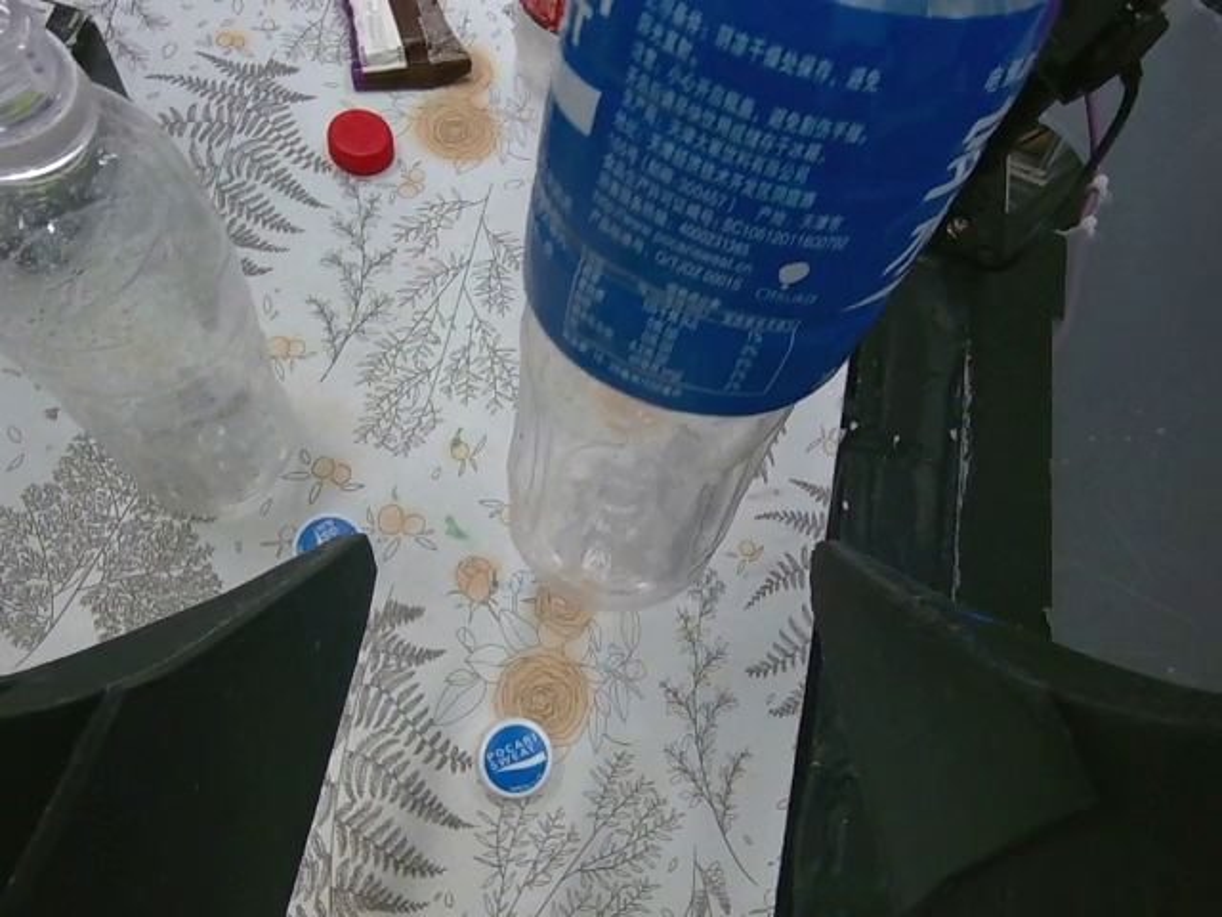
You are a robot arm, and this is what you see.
### Reading this photo left to right like a line of text, which comes first, the blue bottle cap located at [516, 749] or the blue-labelled bottle located at [753, 163]? Format: JSON
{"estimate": "the blue bottle cap"}

### Scanning the image left to right, which of the red cap located at [358, 134] or the blue-labelled bottle located at [753, 163] would the arm reach last? Format: JSON
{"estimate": "the blue-labelled bottle"}

### Panning which way, left or right, would bring the red cap located at [358, 134] through the centre of the view before it exits? Format: JSON
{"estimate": "left"}

### Would the blue-labelled bottle located at [753, 163] need a longer hook than the red cap located at [358, 134] to pull it in to the camera? Format: JSON
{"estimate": "no"}

